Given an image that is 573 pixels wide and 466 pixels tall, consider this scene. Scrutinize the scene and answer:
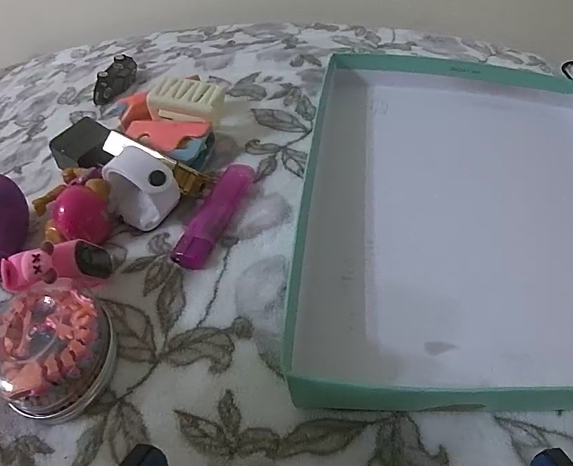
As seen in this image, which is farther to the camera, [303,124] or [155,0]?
[155,0]

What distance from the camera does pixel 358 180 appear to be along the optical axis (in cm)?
25.9

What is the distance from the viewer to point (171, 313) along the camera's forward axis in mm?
207

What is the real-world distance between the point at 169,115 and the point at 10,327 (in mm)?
180

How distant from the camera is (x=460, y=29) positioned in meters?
0.470

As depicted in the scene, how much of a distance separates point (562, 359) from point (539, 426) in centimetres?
3.6

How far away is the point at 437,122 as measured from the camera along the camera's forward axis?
0.303 metres

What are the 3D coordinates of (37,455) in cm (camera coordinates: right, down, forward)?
(-12.1, 9.4, 15.9)

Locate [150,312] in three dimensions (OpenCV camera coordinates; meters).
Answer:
(-0.069, 0.038, 0.209)

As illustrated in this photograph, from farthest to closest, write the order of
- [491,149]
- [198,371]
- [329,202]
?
[491,149] → [329,202] → [198,371]

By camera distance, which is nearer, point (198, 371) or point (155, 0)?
point (198, 371)

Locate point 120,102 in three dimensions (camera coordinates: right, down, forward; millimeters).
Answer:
(-132, -107, 316)

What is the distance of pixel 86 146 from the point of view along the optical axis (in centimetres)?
29.3

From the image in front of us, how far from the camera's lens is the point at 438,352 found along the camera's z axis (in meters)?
0.173

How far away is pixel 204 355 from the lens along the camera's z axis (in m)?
0.188

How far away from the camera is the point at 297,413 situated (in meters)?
0.163

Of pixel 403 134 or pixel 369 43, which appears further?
pixel 369 43

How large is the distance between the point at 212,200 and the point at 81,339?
0.365 ft

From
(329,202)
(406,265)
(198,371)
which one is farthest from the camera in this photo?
(329,202)

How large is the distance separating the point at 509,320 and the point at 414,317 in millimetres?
47

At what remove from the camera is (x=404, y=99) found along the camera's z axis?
33.1 centimetres

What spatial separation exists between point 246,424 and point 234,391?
17mm

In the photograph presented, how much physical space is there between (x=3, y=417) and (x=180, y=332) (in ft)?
0.357
